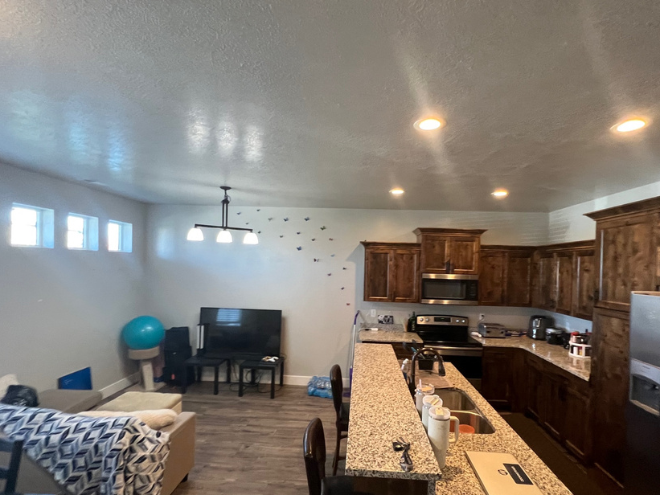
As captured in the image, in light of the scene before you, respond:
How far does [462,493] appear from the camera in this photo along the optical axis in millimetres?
1330

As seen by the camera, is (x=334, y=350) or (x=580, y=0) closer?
(x=580, y=0)

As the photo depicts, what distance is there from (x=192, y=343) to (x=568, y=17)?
5646 millimetres

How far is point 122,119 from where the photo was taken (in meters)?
2.20

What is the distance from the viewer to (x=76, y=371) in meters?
4.22

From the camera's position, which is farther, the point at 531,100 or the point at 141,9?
the point at 531,100

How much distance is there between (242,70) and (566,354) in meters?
4.22

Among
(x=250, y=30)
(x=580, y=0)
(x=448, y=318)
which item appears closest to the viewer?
(x=580, y=0)

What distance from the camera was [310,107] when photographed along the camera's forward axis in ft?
6.27

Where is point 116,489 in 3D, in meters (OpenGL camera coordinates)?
(-1.31, -1.49, -2.12)

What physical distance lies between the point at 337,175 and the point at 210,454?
2.92m

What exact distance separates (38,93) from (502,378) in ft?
16.4

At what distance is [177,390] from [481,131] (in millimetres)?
5043

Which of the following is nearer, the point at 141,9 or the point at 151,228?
the point at 141,9

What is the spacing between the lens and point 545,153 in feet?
8.05

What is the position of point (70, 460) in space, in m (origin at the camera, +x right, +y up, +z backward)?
(-1.63, -1.34, -2.20)

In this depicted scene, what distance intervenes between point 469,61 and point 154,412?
9.96 ft

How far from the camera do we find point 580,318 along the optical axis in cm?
375

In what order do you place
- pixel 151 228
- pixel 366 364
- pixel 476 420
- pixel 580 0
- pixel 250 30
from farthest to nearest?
pixel 151 228
pixel 366 364
pixel 476 420
pixel 250 30
pixel 580 0

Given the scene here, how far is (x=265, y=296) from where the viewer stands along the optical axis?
5.43 meters

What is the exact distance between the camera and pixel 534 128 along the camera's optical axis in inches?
80.0

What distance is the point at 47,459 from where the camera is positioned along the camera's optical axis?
2.22m

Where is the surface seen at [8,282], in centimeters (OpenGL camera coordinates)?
(-308, -35, -350)
